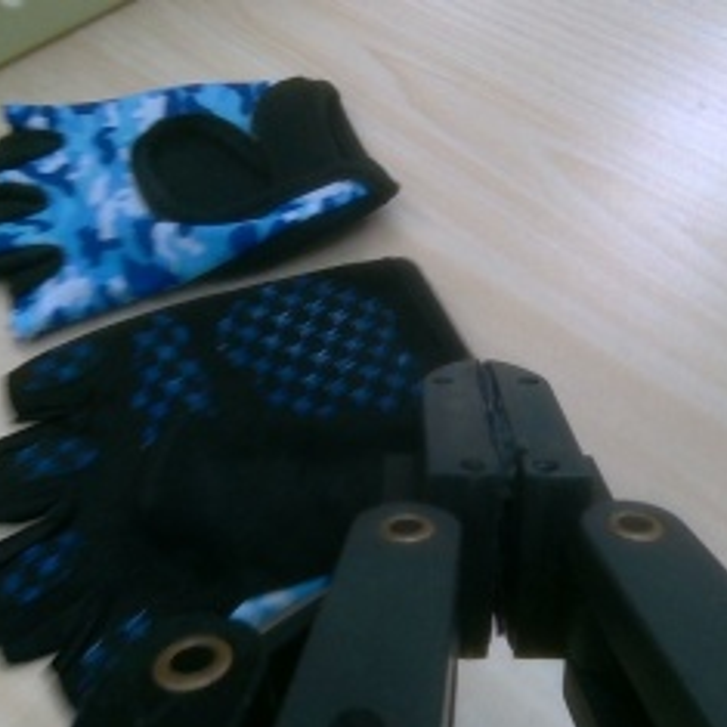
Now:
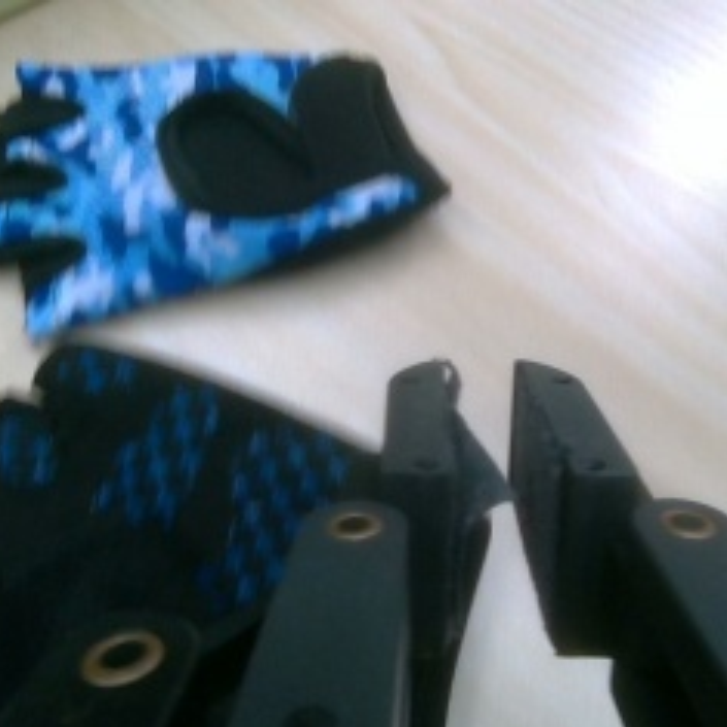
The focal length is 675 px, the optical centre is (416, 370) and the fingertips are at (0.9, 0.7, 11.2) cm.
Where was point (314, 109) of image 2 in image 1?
[273, 127]
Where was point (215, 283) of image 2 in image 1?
[181, 278]
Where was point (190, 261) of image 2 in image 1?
[159, 261]
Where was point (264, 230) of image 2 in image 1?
[225, 232]
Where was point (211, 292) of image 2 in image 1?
[178, 286]
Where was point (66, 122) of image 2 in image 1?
[48, 152]
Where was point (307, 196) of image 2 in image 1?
[266, 200]
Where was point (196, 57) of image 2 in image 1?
[165, 90]
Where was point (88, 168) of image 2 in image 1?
[67, 189]
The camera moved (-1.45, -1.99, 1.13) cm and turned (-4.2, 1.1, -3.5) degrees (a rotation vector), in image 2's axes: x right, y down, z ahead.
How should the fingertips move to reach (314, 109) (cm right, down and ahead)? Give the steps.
Match in image 1: (273, 127)
Lens distortion: small
Without the rotation = (273, 127) rotated by (4.2, -1.1, 3.5) degrees = (272, 59)
Parallax in y = 59 - 109 = -50 px
Pixels from centre = 59 - 370 = -311 px
Depth = (focal length * move down - pixels from centre * move ahead) / parallax = (675 * (-1.99) - (-311) * 1.13) / (-50) = (-1343.25 - (-351.43)) / (-50) = -991.82 / (-50) = 19.8 cm
Right of the camera = (x - centre x) * depth / focal length = (314 - 416) * 19.8 / 675 = -3.0 cm
Down from the camera = (y - centre y) * depth / focal length = (109 - 370) * 19.8 / 675 = -7.7 cm
Offset = (right, down, depth) - fingertips = (-3.0, -7.7, 19.8) - (0.9, 0.7, 11.2) = (-3.9, -8.4, 8.6) cm
Between the fingers? no
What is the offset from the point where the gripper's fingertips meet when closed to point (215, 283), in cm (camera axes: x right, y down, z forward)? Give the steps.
Match in image 1: (181, 278)
Lens distortion: small
Without the rotation = (181, 278) rotated by (4.2, -1.1, 3.5) degrees = (171, 211)
Parallax in y = 211 - 283 = -72 px
Pixels from centre = 211 - 370 = -159 px
Depth = (focal length * move down - pixels from centre * move ahead) / parallax = (675 * (-1.99) - (-159) * 1.13) / (-72) = (-1343.25 - (-179.67)) / (-72) = -1163.58 / (-72) = 16.2 cm
Right of the camera = (x - centre x) * depth / focal length = (215 - 416) * 16.2 / 675 = -4.8 cm
Down from the camera = (y - centre y) * depth / focal length = (283 - 370) * 16.2 / 675 = -2.1 cm
Offset = (right, down, depth) - fingertips = (-4.8, -2.1, 16.2) - (0.9, 0.7, 11.2) = (-5.7, -2.8, 5.0) cm
Between the fingers? no
